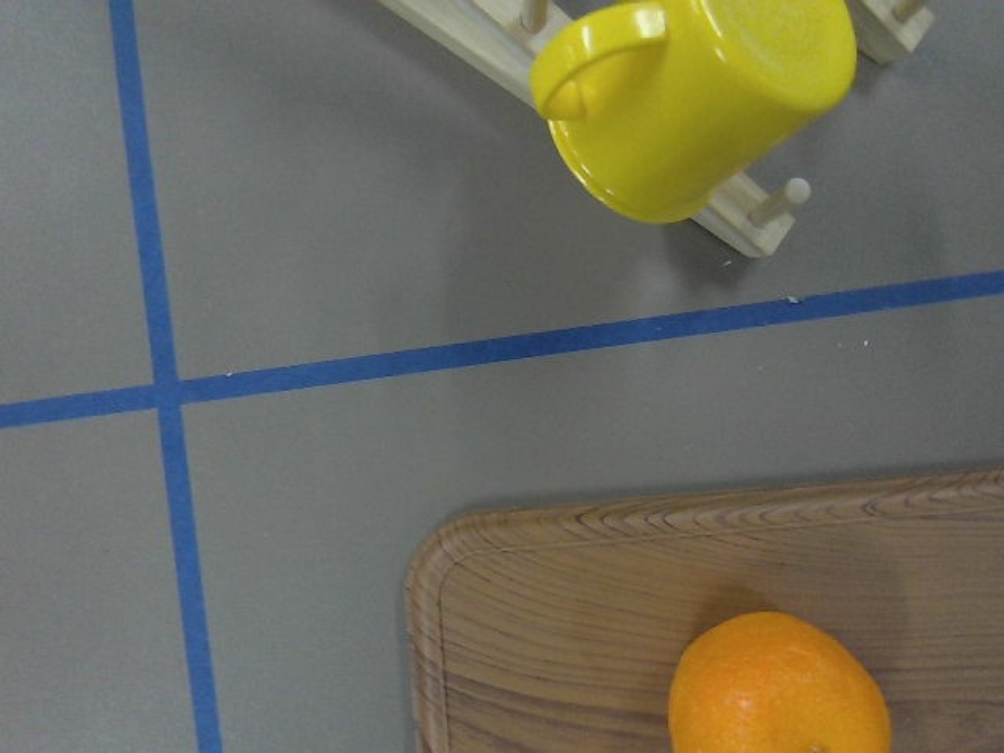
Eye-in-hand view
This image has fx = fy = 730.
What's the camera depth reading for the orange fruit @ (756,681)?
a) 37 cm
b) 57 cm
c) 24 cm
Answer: c
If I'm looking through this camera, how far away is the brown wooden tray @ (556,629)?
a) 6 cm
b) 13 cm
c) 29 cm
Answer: c
